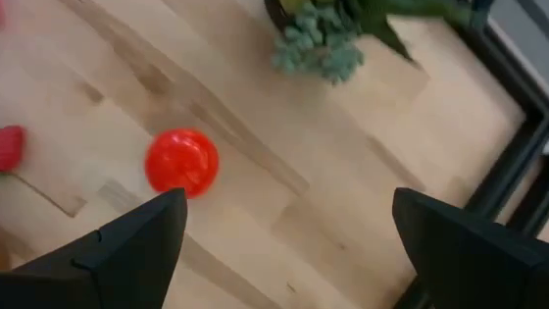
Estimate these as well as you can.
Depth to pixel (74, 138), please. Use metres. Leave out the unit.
0.242

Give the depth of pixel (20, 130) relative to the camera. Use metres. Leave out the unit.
0.227

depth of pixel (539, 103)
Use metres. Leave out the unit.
0.333

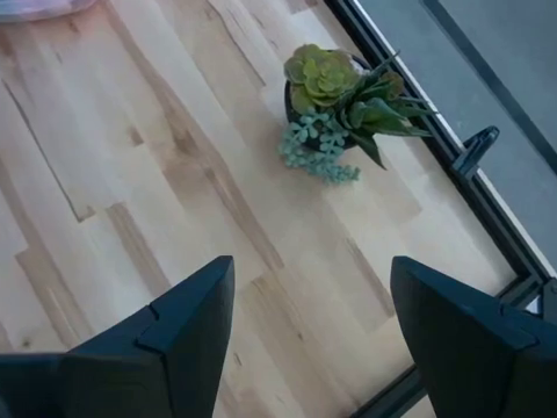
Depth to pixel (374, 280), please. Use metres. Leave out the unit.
0.380

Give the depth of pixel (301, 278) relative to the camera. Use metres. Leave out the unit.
0.369

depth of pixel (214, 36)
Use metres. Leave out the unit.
0.423

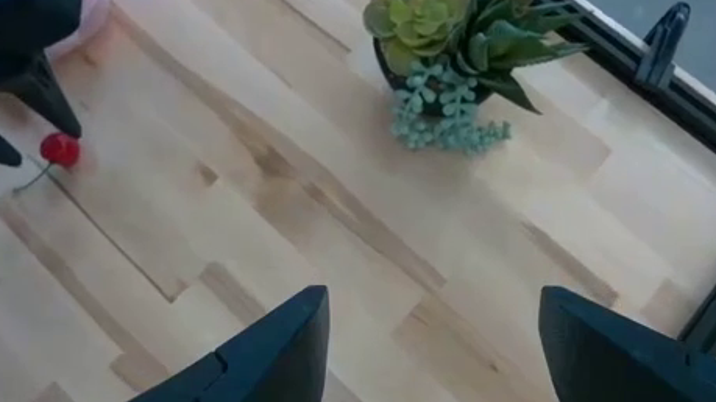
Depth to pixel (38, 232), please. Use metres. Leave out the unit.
0.386

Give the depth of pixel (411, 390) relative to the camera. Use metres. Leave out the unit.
0.337

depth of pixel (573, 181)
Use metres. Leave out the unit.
0.373

